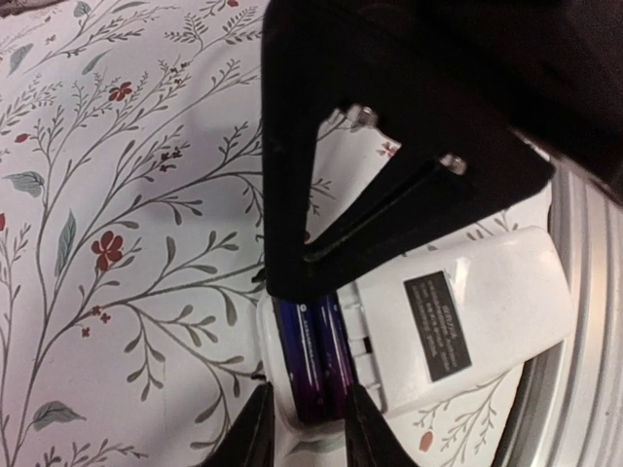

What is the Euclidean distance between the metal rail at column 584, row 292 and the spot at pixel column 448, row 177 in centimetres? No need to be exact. ~15 centimeters
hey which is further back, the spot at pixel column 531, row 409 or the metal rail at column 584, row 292 the metal rail at column 584, row 292
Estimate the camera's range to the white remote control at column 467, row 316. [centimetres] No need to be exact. ~11 centimeters
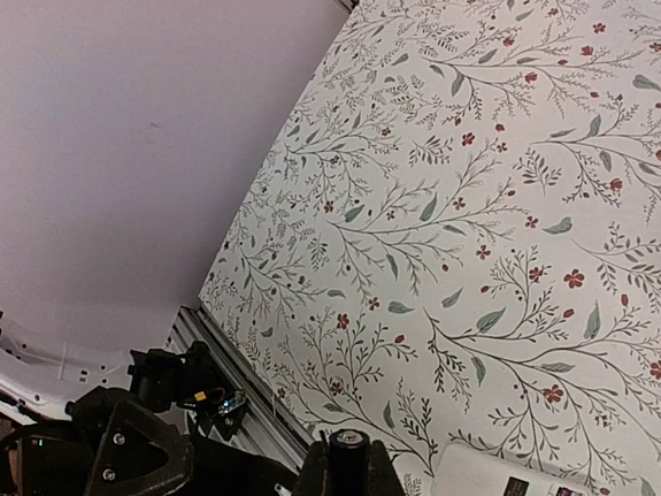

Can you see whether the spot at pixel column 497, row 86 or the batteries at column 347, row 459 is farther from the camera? the spot at pixel column 497, row 86
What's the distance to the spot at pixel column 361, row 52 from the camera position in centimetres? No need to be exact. ~61 centimeters
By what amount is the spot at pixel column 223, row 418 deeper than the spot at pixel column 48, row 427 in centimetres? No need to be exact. ~28 centimeters
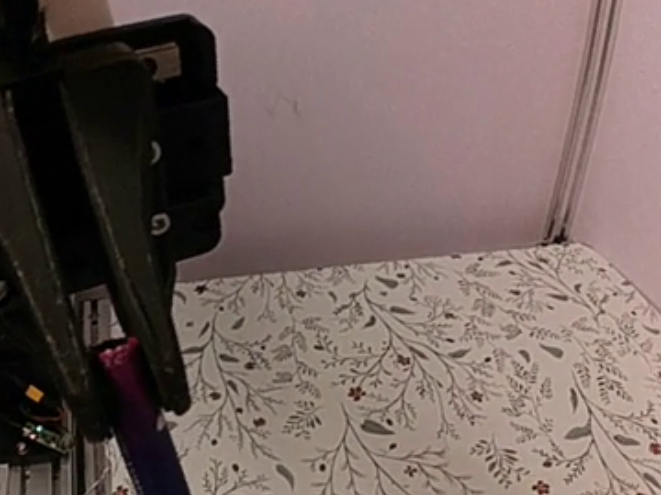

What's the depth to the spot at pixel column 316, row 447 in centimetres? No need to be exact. ~56 centimeters
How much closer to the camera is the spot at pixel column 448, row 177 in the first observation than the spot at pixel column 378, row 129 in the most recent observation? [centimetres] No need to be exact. 74 centimeters
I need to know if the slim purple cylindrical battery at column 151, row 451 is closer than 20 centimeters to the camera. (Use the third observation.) yes
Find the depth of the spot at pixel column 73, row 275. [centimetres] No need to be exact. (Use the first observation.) ~11 centimeters
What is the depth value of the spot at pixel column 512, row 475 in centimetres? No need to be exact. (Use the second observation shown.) ~25 centimeters
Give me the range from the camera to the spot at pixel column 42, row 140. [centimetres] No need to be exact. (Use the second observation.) ~50 centimeters
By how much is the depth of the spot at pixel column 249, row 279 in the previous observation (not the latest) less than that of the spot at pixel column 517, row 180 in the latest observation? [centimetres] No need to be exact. 32 centimeters
